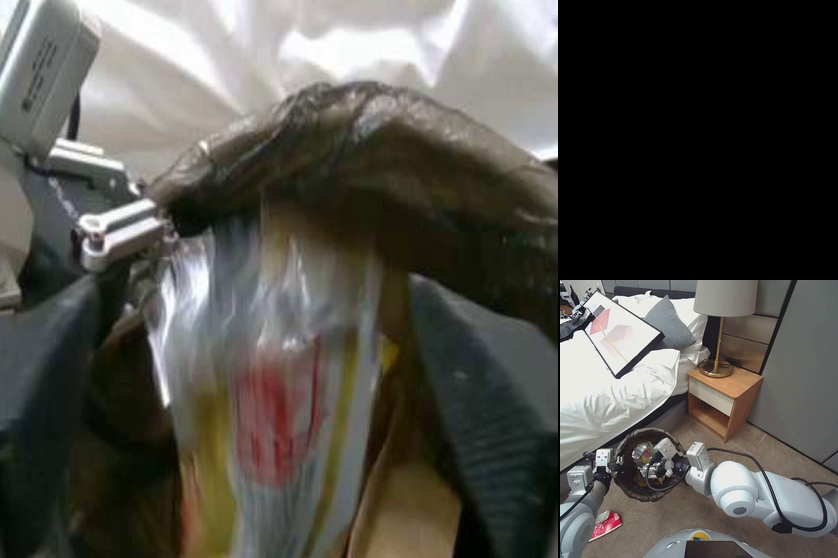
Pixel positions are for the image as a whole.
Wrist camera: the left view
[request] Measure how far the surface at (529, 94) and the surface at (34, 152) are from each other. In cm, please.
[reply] 34.1
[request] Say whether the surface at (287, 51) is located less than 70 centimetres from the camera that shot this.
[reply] yes
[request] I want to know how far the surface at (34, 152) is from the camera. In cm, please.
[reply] 22.9
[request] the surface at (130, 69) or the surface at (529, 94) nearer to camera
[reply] surface at (529, 94)
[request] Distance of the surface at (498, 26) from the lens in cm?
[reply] 37.8
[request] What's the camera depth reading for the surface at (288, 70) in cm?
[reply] 46.2
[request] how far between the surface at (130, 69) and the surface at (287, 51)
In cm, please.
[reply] 15.4
